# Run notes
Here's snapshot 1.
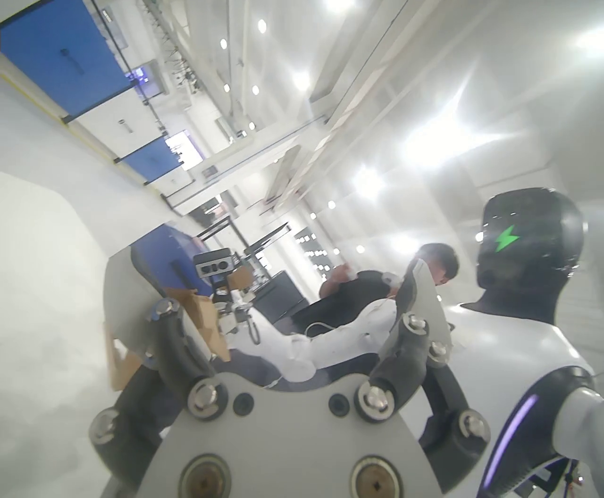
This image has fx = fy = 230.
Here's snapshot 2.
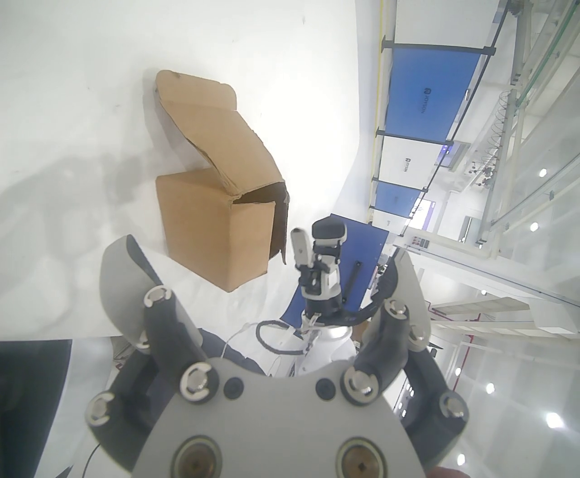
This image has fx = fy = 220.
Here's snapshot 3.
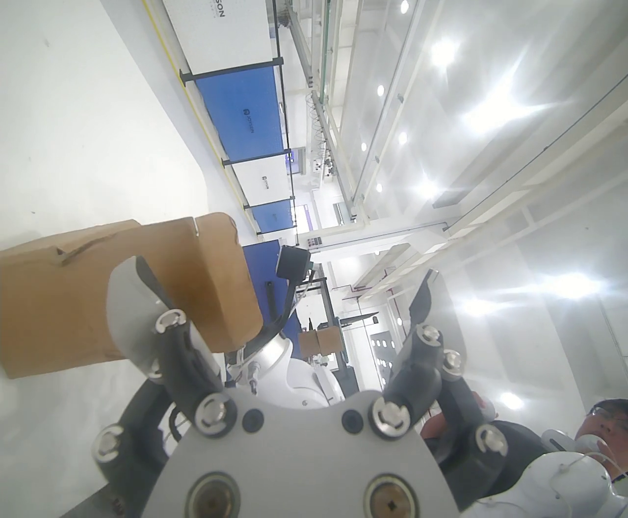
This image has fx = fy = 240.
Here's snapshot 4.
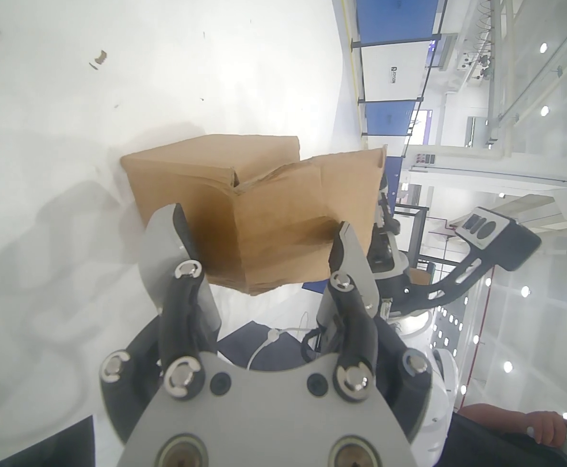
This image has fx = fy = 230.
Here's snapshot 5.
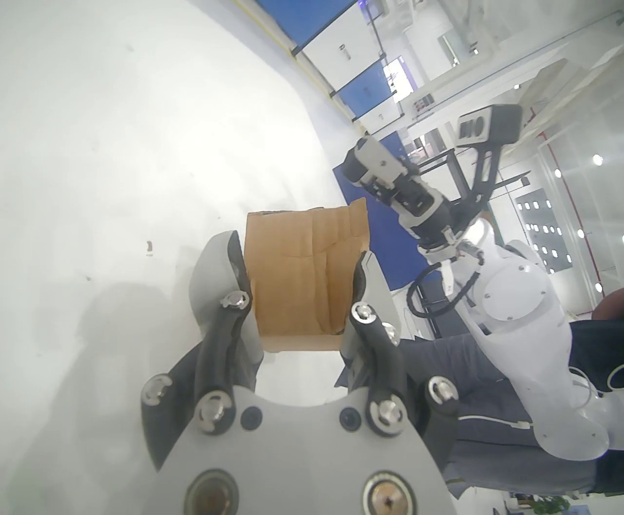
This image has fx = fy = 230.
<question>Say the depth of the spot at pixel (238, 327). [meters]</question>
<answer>approximately 0.09 meters</answer>
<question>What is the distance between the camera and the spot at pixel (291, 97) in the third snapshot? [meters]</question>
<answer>approximately 5.29 meters</answer>
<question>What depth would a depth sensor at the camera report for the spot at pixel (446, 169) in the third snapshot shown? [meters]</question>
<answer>approximately 4.55 meters</answer>
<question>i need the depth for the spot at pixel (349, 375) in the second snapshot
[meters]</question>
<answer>approximately 0.06 meters</answer>
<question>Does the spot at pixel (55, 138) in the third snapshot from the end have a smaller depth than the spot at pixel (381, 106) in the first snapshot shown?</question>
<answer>yep</answer>
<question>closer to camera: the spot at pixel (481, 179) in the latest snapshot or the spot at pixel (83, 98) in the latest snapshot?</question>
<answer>the spot at pixel (83, 98) in the latest snapshot</answer>
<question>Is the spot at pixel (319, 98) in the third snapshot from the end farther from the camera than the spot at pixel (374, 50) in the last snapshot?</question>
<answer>yep</answer>
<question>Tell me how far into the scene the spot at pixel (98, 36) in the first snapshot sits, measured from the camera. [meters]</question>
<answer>approximately 2.14 meters</answer>
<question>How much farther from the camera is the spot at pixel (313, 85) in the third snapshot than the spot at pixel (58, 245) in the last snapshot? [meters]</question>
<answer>5.42 meters</answer>
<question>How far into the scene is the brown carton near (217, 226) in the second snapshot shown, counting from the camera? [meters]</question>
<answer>approximately 0.16 meters</answer>
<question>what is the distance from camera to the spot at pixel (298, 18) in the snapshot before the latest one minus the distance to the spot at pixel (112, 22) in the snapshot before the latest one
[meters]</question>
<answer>approximately 0.20 meters</answer>
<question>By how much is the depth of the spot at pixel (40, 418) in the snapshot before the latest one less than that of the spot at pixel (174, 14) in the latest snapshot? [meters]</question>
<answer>0.18 meters</answer>
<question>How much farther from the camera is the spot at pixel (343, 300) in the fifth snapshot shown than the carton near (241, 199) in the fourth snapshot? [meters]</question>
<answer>0.03 meters</answer>
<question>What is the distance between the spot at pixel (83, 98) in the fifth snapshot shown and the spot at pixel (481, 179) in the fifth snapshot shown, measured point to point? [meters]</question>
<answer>approximately 0.37 meters</answer>
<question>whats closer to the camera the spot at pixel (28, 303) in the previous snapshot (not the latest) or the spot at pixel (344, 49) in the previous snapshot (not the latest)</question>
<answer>the spot at pixel (28, 303) in the previous snapshot (not the latest)</answer>
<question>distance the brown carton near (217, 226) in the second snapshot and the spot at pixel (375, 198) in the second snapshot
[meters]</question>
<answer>approximately 5.41 meters</answer>
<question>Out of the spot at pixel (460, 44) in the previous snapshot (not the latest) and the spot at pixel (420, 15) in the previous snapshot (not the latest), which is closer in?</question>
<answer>the spot at pixel (420, 15) in the previous snapshot (not the latest)</answer>
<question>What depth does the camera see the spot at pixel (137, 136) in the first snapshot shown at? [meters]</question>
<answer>approximately 3.74 meters</answer>
